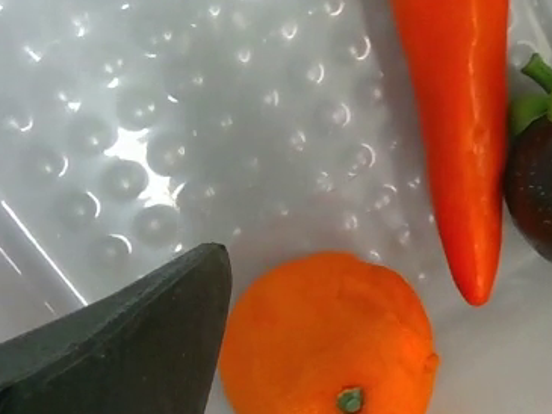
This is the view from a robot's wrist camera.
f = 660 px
the surface at (542, 9) depth from viewpoint (centimetres) ... 22.8
sensor-to-surface at (437, 5) distance (centimetres) ... 19.0
depth reading for the surface at (551, 372) (centimetres) ... 25.1
the surface at (59, 177) depth estimate (centimetres) ... 24.1
depth at the surface at (537, 12) (centimetres) ... 23.0
